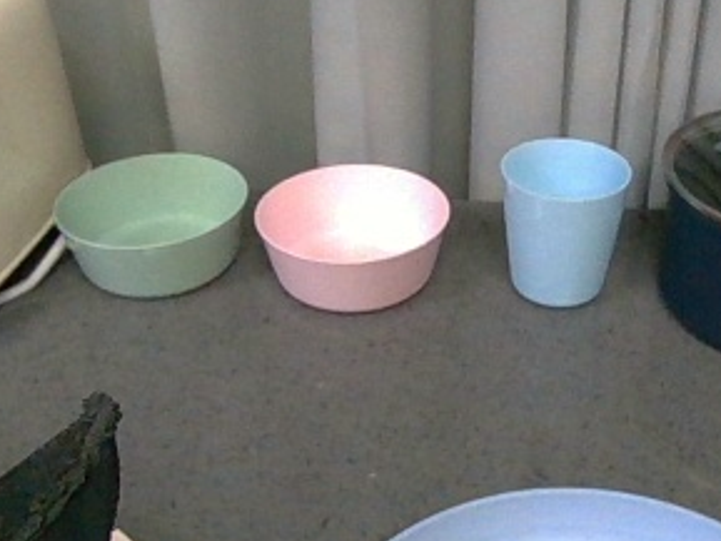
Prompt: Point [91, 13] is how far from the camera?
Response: 69.9 centimeters

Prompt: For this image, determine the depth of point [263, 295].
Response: 61.1 centimeters

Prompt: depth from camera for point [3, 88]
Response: 59.7 centimeters

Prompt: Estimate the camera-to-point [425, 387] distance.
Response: 53.4 centimeters

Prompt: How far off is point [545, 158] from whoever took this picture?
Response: 60.7 centimeters

